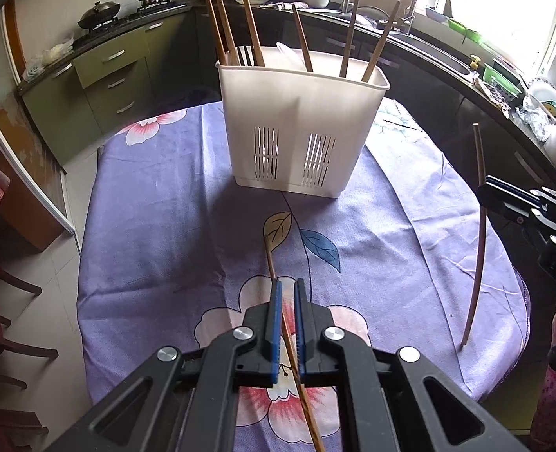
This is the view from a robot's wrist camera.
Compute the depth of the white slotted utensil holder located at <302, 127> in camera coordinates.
About 8.1 in from the camera.
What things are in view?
A white slotted container, several brown sticks, a purple flowered cloth on a table, kitchen cabinets and counters, a pan on a stove, a sink, and black gripper jaws.
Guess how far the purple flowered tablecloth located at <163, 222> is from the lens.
The purple flowered tablecloth located at <163, 222> sits about 10.4 in away.
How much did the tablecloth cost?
Can't tell from the photo.
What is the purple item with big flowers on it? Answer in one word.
Tablecloth
